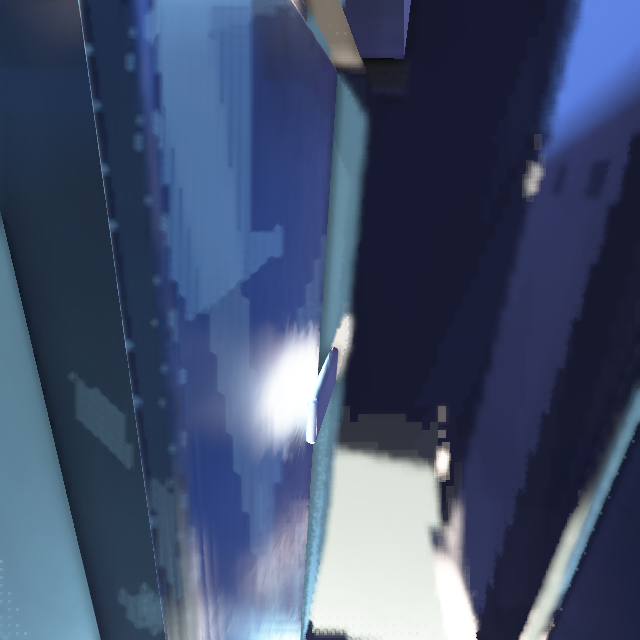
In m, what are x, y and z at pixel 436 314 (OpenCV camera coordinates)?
(0.098, -0.005, 0.320)

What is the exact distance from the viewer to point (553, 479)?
0.351 meters

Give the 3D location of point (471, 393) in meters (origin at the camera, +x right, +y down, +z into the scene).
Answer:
(0.134, 0.065, 0.338)

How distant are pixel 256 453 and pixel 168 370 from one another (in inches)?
4.15

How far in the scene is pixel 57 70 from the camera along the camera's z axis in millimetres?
215

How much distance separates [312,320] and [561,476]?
0.890 feet

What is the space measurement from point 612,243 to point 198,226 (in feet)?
0.979

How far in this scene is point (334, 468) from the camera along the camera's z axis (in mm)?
398

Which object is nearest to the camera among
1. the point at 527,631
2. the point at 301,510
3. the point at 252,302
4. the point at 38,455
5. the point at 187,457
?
the point at 187,457

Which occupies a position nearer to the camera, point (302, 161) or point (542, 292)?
point (302, 161)

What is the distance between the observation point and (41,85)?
22.0 centimetres

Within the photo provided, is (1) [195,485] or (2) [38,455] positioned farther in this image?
(2) [38,455]

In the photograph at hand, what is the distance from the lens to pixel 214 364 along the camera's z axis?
134 mm

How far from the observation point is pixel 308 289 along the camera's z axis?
0.273 metres

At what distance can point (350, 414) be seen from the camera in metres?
0.372

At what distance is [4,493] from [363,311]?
30.9 centimetres

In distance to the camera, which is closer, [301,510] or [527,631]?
[301,510]

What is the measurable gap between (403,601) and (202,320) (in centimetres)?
48.0

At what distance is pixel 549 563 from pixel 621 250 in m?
0.314

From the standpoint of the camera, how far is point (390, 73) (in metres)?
0.268

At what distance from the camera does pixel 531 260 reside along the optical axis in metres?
0.291

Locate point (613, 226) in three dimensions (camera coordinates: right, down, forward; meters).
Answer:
(0.209, -0.067, 0.273)

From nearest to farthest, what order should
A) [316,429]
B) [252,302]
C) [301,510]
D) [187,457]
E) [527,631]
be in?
[187,457] → [252,302] → [316,429] → [301,510] → [527,631]
